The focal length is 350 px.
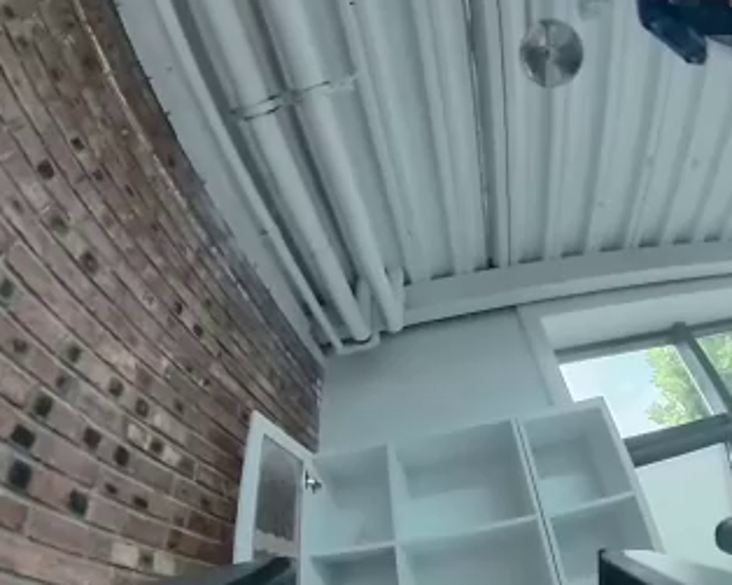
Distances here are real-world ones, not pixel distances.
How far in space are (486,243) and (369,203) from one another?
0.61 metres

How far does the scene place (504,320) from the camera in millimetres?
1696

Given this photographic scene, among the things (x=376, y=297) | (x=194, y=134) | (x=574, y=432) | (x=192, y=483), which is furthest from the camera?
(x=376, y=297)

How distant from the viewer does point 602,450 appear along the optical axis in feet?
2.77

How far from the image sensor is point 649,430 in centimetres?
129.8

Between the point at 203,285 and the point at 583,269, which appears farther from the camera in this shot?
the point at 583,269

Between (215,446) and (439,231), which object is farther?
(439,231)

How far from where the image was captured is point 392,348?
177.9 centimetres

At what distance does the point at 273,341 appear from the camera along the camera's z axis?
1.39 metres

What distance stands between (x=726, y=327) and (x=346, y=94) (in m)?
2.49

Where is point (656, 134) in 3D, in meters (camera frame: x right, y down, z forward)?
(1.218, -0.814, 1.257)

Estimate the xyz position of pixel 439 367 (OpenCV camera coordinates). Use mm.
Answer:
(338, 343, 1603)

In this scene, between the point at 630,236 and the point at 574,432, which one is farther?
the point at 630,236

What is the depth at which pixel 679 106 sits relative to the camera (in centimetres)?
116.8

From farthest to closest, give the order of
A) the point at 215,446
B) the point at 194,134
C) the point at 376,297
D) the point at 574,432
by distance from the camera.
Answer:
1. the point at 376,297
2. the point at 194,134
3. the point at 574,432
4. the point at 215,446

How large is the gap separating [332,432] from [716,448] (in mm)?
1950

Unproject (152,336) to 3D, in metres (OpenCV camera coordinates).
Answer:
(-0.504, 0.080, 0.810)

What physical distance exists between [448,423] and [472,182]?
1066 mm

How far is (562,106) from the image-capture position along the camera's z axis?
128.1cm

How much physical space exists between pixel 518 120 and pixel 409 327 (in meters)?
1.10

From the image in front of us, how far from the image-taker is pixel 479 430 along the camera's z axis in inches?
38.34

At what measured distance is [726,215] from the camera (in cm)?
142.8

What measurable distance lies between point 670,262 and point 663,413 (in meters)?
0.85
